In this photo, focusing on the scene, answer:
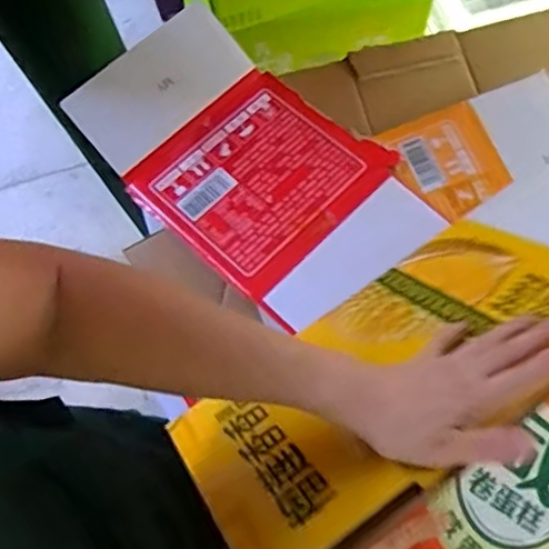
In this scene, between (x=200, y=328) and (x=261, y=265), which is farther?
(x=261, y=265)

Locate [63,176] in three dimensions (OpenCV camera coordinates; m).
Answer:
(-0.528, -0.247, 1.692)

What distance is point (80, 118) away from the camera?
710mm

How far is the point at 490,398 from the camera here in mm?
394

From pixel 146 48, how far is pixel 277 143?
0.17m

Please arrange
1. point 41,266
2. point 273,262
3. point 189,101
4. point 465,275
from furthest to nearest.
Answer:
1. point 189,101
2. point 273,262
3. point 465,275
4. point 41,266

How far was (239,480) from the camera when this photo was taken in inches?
17.87

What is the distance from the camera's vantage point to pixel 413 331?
50.4 centimetres

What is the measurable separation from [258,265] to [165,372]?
0.26 metres

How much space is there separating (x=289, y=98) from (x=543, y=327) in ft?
1.36

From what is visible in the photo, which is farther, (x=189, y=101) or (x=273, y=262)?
(x=189, y=101)

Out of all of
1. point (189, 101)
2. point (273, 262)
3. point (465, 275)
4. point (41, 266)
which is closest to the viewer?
point (41, 266)

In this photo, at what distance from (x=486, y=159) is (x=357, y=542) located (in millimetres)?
449

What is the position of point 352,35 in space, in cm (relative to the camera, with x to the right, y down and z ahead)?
(11.3, -34.4, 94.1)

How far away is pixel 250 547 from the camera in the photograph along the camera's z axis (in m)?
0.41

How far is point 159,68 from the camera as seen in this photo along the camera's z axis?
28.31 inches

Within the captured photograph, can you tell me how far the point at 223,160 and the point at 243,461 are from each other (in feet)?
1.16

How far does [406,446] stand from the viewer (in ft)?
1.22

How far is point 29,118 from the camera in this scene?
1.72 m

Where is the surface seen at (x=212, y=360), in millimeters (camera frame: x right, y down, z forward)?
(-37, 53, 407)

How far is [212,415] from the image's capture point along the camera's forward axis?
1.730 feet

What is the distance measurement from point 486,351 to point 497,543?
180 mm
